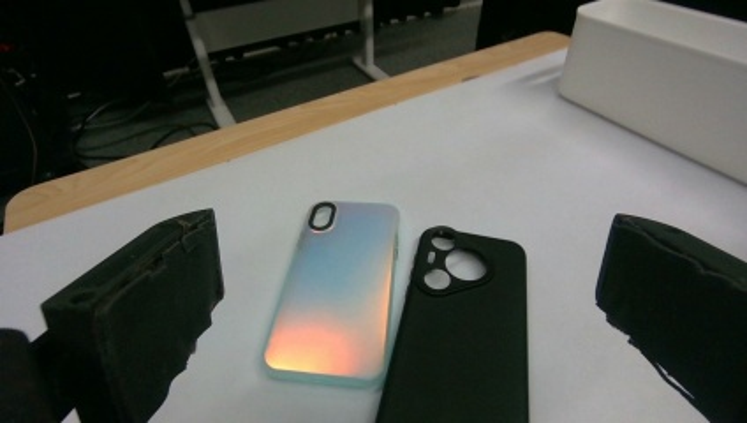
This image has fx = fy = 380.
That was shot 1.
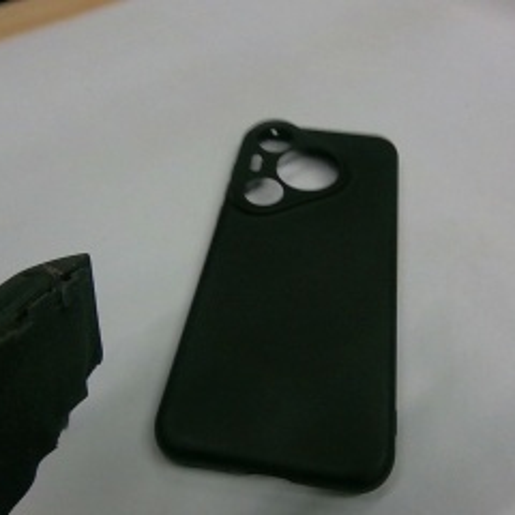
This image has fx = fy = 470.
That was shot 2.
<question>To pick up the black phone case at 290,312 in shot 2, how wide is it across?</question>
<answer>About 2.9 in.</answer>
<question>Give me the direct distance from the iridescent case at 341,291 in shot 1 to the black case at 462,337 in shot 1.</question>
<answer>About 3.3 in.</answer>
